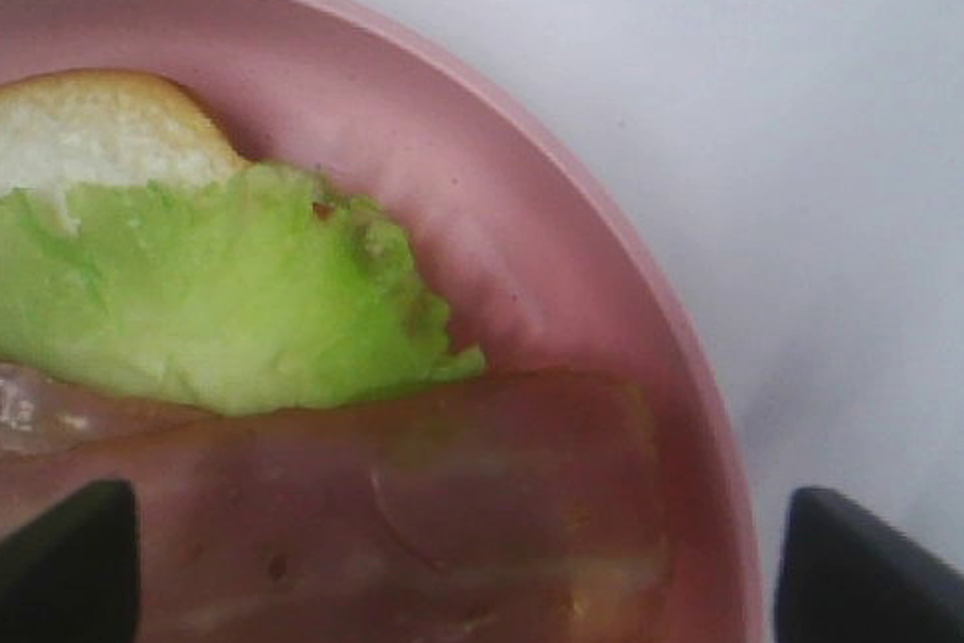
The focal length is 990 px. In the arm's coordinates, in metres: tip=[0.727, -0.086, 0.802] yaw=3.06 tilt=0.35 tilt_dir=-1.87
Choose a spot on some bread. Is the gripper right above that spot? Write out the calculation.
Bread: pixel (48, 133)
Going straight down, the gripper lands at: (445, 502)
Error right in the image ≈ -0.062 m
Error up in the image ≈ 0.055 m
Image right, in the arm's axes = (cos(yaw), sin(yaw)) = (cos(3.06), sin(3.06)) = (-0.997, 0.082)
Image up, in the arm's axes = (-sin(yaw), cos(yaw)) = (-0.082, -0.997)
Move = error right × image right + error up × image up = -0.062 × (-0.997, 0.082) + 0.055 × (-0.082, -0.997) = (0.057, -0.060) m
Goal = tip + move = (0.727, -0.086) + (0.057, -0.060) = (0.784, -0.146) m
Distance to move = √(0.057² + (-0.060)²) = 0.083 m
Lined up (within 0.02 m)? 0.083 ≥ 0.02, so no
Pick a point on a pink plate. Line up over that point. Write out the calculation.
Pink plate: pixel (311, 80)
Going straight down, the gripper lands at: (445, 502)
Error right in the image ≈ -0.021 m
Error up in the image ≈ 0.066 m
Image right, in the arm's axes = (cos(yaw), sin(yaw)) = (cos(3.06), sin(3.06)) = (-0.997, 0.082)
Image up, in the arm's axes = (-sin(yaw), cos(yaw)) = (-0.082, -0.997)
Move = error right × image right + error up × image up = -0.021 × (-0.997, 0.082) + 0.066 × (-0.082, -0.997) = (0.016, -0.068) m
Goal = tip + move = (0.727, -0.086) + (0.016, -0.068) = (0.743, -0.154) m
Distance to move = √(0.016² + (-0.068)²) = 0.070 m
Lined up to begin with (within 0.02 m)? 0.070 ≥ 0.02, so no
